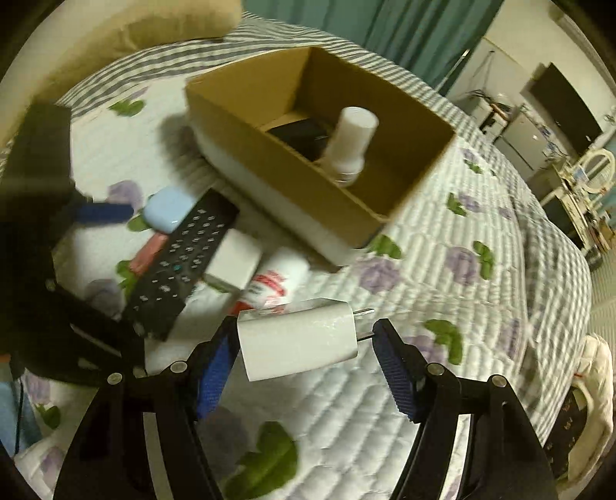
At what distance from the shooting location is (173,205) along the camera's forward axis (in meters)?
0.201

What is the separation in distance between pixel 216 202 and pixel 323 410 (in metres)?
0.203

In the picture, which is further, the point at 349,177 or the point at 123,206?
the point at 349,177

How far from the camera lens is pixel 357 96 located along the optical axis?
0.248m

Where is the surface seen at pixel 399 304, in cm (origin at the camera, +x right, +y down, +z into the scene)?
(8.7, 4.5, 21.2)

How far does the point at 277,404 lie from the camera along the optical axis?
11.8cm

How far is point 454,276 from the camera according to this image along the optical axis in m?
0.218

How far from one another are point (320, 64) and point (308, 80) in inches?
1.35

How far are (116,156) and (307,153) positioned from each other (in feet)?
0.709

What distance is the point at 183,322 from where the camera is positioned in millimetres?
186

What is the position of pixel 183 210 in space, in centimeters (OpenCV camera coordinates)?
(-11.9, -4.6, 20.4)

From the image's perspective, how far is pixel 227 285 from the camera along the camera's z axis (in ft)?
0.658

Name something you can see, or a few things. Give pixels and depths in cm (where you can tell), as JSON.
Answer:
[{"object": "TV", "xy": [562, 103]}, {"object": "white bottle", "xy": [348, 142], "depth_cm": 20.0}, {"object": "white charger plug", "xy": [298, 340], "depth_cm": 9.3}, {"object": "flowered quilt", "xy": [442, 269], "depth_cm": 22.7}, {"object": "cardboard box", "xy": [319, 192], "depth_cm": 15.0}, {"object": "tan pillow", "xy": [134, 34]}]

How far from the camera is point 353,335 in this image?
9.9 cm

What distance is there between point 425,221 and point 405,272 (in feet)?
0.252

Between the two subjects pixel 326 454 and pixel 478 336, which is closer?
pixel 326 454

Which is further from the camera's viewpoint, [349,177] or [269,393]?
[349,177]

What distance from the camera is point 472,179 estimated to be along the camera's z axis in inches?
12.43
